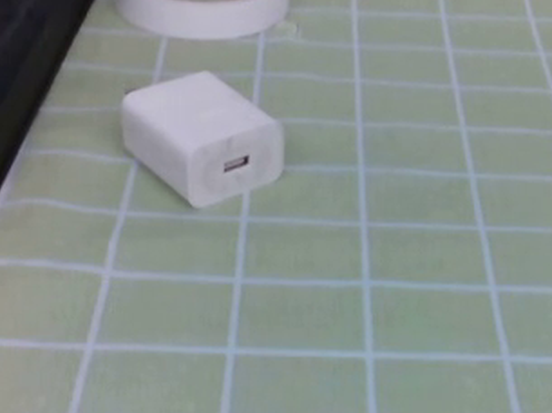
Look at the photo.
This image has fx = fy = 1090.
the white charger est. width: 65 mm.
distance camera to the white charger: 442 mm.
